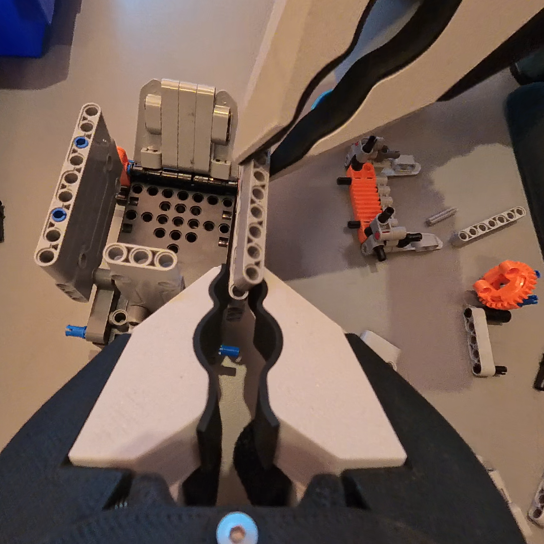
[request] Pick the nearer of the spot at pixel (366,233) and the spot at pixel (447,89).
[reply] the spot at pixel (447,89)
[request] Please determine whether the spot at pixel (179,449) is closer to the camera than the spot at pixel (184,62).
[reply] yep
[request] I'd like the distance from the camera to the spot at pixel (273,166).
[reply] 135 millimetres
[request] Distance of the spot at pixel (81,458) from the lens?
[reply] 57 millimetres
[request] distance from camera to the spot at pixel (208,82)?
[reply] 249 millimetres
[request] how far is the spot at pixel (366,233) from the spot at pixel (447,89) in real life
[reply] 97 millimetres
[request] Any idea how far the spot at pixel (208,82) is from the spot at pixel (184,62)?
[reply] 25 millimetres
